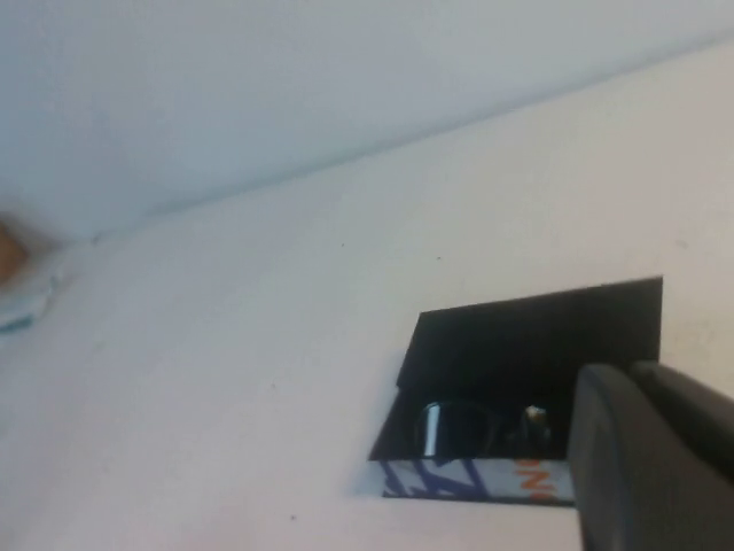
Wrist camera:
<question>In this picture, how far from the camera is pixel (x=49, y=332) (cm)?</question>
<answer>101.5 cm</answer>
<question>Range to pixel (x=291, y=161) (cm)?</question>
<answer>97.3 cm</answer>
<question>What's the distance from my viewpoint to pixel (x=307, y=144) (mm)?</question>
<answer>940 mm</answer>
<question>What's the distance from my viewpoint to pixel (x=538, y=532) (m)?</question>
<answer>0.380 m</answer>
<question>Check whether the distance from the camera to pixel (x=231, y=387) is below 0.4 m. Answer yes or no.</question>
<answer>No</answer>
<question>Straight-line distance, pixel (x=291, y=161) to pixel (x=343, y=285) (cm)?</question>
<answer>33.6 cm</answer>
